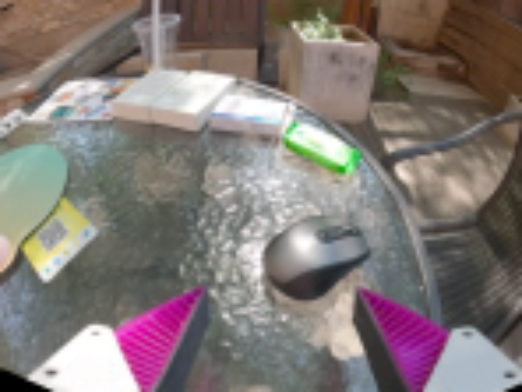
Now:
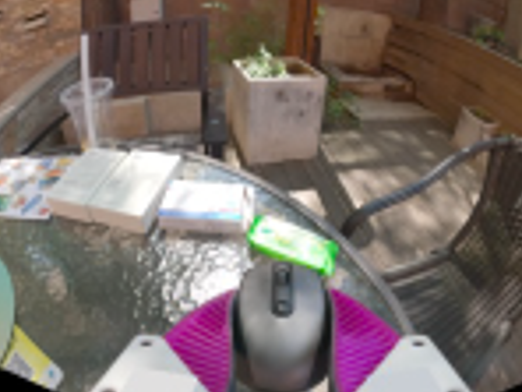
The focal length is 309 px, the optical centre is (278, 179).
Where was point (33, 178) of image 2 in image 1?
[97, 93]
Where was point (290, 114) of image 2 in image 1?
[343, 77]
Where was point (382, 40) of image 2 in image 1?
[439, 20]
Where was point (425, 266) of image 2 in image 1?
[451, 227]
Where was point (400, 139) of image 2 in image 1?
[448, 116]
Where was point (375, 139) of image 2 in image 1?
[424, 113]
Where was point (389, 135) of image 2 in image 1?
[438, 112]
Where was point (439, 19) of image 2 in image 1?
[494, 5]
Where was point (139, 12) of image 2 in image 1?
out of view
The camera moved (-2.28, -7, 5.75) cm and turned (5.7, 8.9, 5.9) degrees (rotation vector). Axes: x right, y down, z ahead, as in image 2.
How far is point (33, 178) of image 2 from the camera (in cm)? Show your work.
In image 1: (97, 93)
Lens distortion: too large to triangulate
Depth by eye ≈ 37.3 cm
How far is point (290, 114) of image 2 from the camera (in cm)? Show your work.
In image 1: (343, 77)
Lens distortion: small
Corrected for the turn = (343, 77) rotated by (-5.7, -8.9, -5.9) degrees = (284, 108)
Disparity in x = 284 − 290 = -6 px, too small to triangulate
Depth by eye ≈ 164.5 cm
